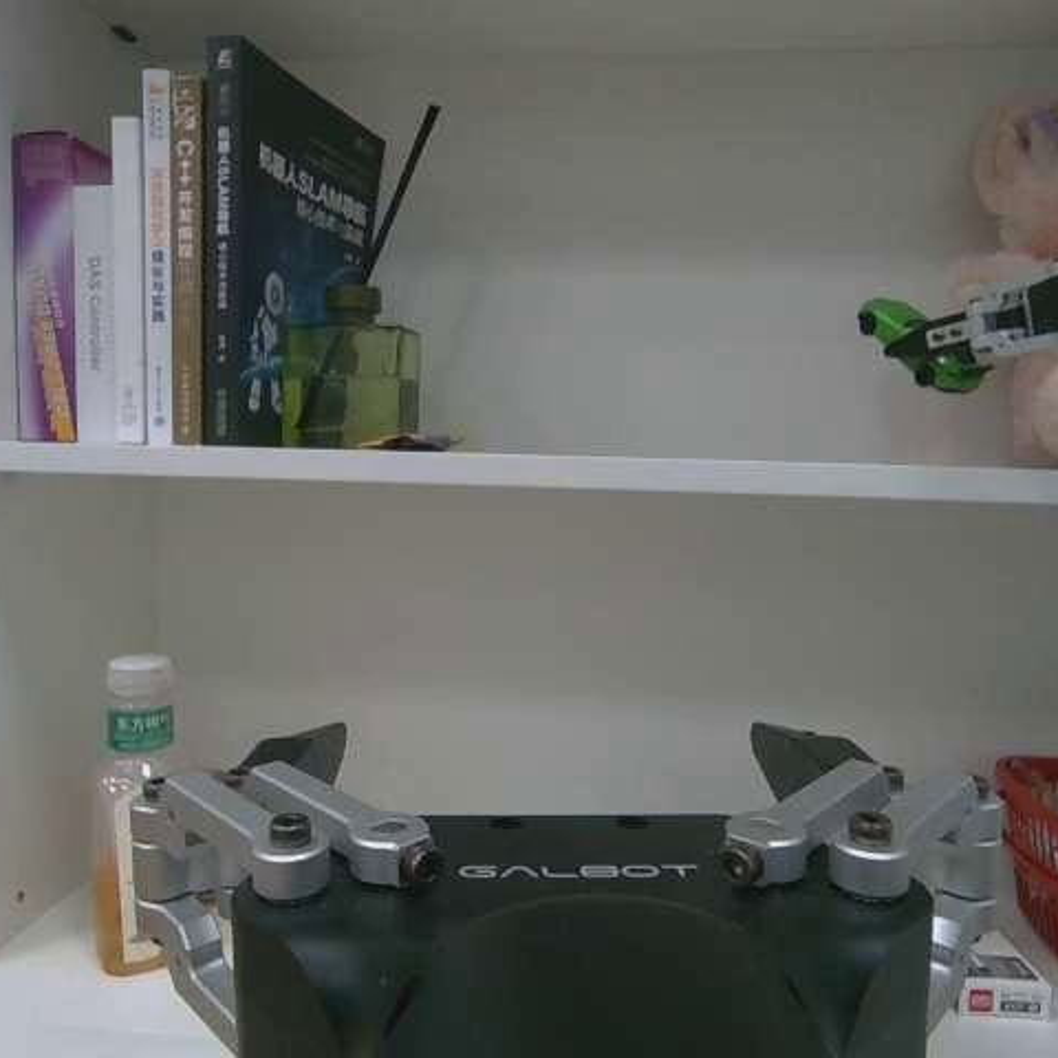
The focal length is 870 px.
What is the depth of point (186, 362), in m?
0.56
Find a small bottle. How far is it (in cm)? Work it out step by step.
Location: (137, 677)
Edges: (123, 975), (138, 656)
Apparent size = sqrt((138 - 123)^2 + (975 - 656)^2) = 319 px
True size: about 20.7 cm
Depth = focal length * true size / apparent size = 870 * 20.7 / 319 = 56.5 cm
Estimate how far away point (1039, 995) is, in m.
0.54
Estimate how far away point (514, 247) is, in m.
0.71
